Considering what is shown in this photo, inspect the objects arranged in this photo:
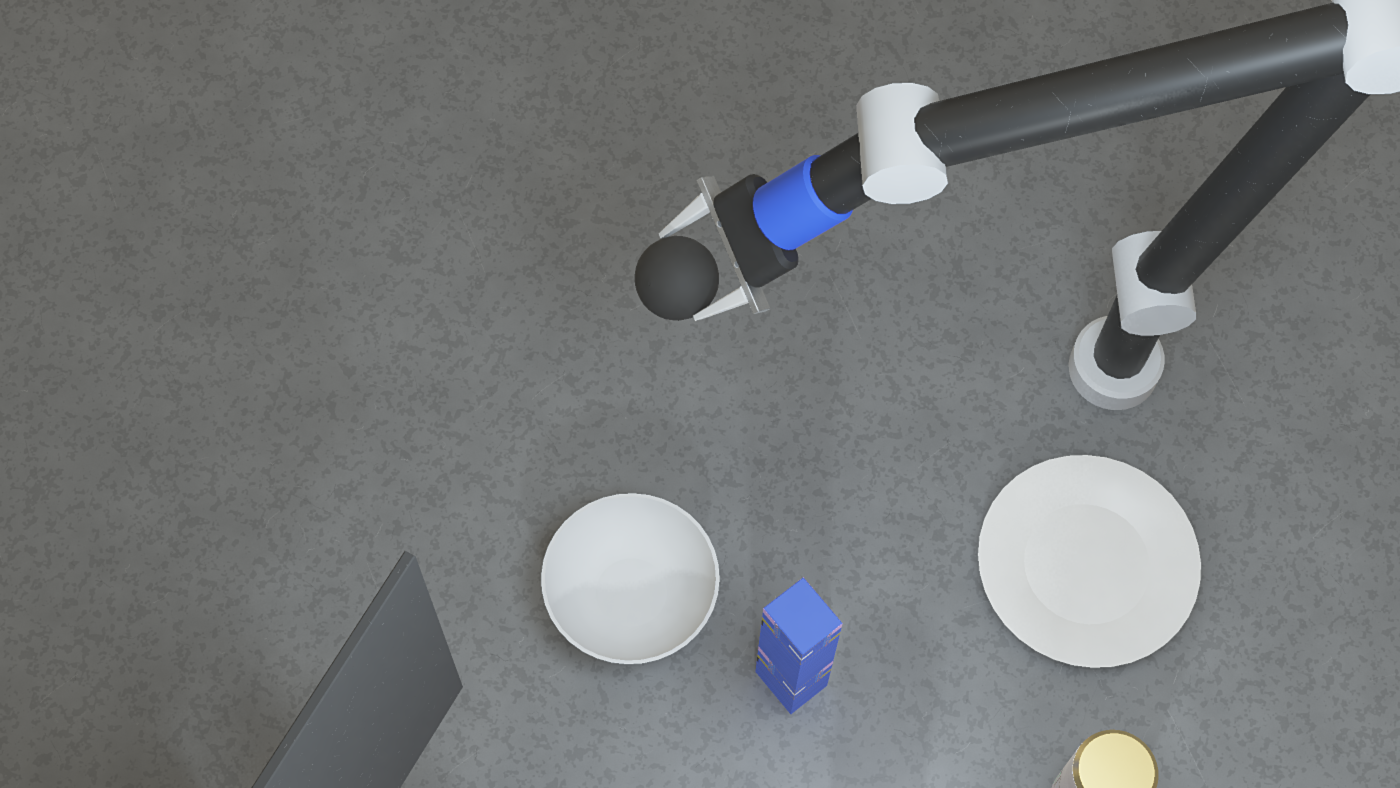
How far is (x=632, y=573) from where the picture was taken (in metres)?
1.854

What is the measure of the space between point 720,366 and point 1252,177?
54.4cm

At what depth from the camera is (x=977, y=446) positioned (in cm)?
190.5

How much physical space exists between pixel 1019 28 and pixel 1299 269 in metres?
0.347

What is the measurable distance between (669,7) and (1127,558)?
675 millimetres

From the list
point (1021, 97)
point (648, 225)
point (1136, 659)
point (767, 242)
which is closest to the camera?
point (1021, 97)

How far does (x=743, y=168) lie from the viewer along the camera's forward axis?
6.583 ft

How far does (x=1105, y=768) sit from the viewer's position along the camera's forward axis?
167.5cm

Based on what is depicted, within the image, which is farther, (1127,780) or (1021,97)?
(1127,780)

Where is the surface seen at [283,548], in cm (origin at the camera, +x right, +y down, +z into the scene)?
(-35.6, 13.2, 186.4)

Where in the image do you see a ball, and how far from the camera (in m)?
[676, 278], 1.683 m

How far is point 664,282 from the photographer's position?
1.685 m

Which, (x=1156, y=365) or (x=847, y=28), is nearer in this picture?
(x=1156, y=365)

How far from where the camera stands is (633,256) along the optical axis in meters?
1.972

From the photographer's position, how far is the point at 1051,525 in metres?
1.874

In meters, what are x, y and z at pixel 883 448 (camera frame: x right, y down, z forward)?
(0.160, 0.048, 1.904)

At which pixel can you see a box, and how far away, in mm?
(797, 645), 1643 mm

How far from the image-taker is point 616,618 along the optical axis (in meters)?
1.839

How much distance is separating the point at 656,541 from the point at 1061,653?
0.352 metres
